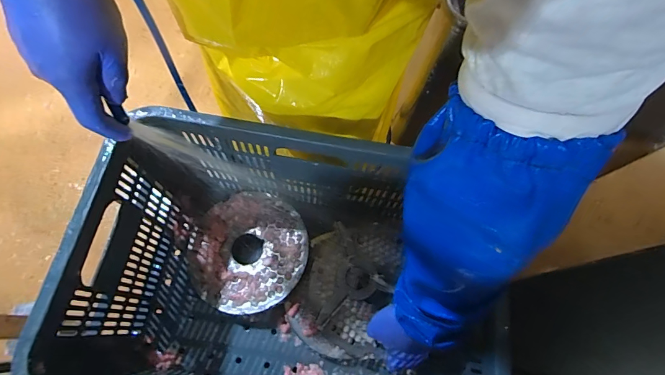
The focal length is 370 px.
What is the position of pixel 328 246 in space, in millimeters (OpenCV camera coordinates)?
(-7, 103, 633)

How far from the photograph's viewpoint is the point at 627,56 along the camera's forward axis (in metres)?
0.16

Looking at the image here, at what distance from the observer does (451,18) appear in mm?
639

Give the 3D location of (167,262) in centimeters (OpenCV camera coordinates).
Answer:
(-29.8, 13.5, 66.2)

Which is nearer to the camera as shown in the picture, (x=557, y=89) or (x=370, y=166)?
(x=557, y=89)

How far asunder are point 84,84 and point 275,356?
49.8 cm

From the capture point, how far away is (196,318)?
0.63m

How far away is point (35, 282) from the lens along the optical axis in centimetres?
108.0

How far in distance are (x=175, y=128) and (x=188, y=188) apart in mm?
201

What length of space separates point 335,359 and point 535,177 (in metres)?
0.50

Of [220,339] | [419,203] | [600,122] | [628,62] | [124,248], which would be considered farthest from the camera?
[220,339]

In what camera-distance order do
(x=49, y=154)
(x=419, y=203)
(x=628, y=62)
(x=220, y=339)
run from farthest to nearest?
(x=49, y=154), (x=220, y=339), (x=419, y=203), (x=628, y=62)

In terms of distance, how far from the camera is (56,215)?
1165mm

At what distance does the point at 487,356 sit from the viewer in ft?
1.36

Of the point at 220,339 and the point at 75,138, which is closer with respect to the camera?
the point at 220,339

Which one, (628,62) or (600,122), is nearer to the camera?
(628,62)

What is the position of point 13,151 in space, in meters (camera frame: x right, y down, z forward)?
(-1.073, -0.122, 1.228)

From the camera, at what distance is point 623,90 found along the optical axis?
18.4 cm

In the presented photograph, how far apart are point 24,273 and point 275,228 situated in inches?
37.52

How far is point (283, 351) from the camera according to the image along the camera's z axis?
0.62 metres

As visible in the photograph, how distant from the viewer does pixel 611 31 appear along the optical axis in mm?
153

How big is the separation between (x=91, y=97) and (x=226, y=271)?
0.38m

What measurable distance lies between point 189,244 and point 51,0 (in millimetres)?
457
